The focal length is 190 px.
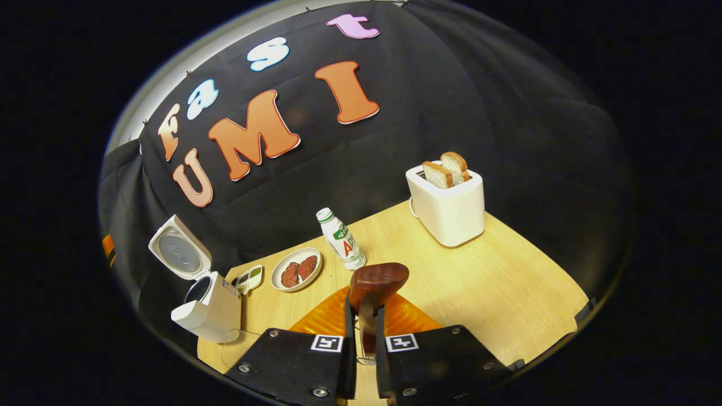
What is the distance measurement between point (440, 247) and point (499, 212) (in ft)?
2.10

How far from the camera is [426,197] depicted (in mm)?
368

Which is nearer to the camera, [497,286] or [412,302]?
[497,286]

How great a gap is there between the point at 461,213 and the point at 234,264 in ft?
3.50

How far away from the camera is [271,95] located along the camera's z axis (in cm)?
50.4

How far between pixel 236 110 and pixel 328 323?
82.7 cm

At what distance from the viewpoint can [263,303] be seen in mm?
436

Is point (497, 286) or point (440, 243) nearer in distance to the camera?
point (497, 286)

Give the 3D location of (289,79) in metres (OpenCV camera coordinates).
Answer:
(-0.278, -0.554, 0.486)

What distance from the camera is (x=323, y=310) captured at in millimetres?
95

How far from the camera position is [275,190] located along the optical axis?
2.209 ft

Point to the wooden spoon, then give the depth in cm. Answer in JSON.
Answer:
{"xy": [377, 282], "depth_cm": 8.5}

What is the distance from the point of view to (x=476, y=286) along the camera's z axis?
254 mm

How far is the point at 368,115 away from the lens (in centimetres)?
58.8

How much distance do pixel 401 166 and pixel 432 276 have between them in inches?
19.34

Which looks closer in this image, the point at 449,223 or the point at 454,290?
the point at 454,290

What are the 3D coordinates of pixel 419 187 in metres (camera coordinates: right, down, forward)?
(0.128, -0.050, 0.389)

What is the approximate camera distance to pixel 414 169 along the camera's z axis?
47.4cm
